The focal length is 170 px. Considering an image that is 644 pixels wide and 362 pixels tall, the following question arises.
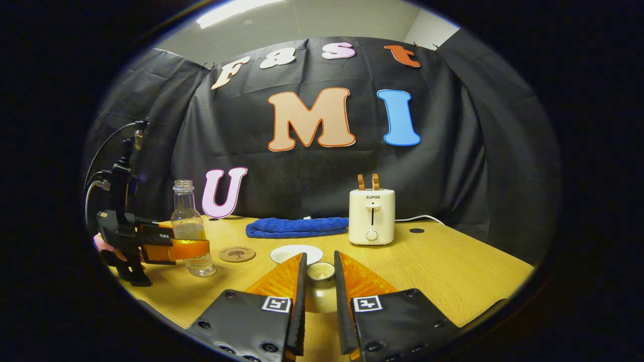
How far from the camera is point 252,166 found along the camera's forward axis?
2.567 ft

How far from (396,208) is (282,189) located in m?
0.550

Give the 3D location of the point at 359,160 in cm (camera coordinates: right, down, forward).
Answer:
(16.4, -12.3, 68.7)

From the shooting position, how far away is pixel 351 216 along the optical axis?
1.492ft

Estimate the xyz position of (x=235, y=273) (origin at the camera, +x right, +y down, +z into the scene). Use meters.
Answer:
(-0.178, 0.204, 0.245)

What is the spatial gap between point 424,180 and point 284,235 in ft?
1.995

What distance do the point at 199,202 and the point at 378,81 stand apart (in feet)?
4.404

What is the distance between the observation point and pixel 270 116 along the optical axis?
73.4 centimetres

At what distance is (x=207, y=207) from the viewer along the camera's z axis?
0.766 meters

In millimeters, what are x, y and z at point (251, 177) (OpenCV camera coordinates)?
(-378, -48, 793)

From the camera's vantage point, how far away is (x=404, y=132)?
0.618 meters

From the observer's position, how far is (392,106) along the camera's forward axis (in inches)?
24.69

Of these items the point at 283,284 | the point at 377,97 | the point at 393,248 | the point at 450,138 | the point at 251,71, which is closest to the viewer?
the point at 283,284

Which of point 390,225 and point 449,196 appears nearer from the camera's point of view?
point 390,225

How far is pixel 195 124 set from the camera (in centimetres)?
82.5

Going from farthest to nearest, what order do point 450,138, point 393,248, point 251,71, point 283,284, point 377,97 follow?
point 251,71, point 377,97, point 450,138, point 393,248, point 283,284

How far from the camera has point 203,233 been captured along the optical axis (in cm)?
22.8

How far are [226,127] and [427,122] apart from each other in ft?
3.608

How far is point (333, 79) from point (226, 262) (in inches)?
38.65

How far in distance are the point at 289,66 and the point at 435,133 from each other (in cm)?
93.5

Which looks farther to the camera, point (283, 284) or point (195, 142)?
point (195, 142)

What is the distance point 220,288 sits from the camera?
179 mm

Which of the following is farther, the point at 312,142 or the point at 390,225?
the point at 312,142
